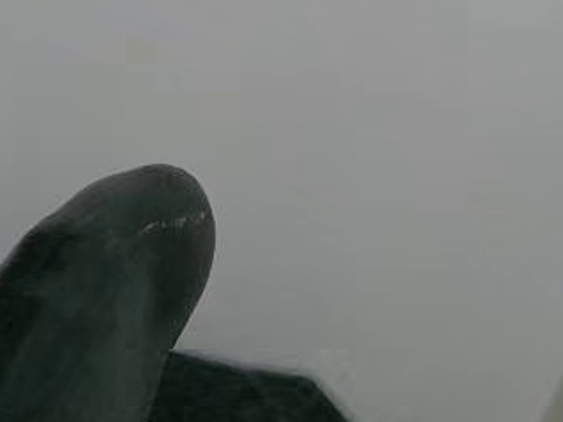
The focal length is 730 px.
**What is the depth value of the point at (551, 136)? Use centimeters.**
Roughly 77.3 centimeters

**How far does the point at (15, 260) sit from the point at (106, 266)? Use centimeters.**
Roughly 0.9 centimeters

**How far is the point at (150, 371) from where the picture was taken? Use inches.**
Roughly 3.4 inches

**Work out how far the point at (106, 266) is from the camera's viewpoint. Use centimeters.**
Roughly 7.2 centimeters

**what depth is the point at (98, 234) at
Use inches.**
Roughly 3.0 inches

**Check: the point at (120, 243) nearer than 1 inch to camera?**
No

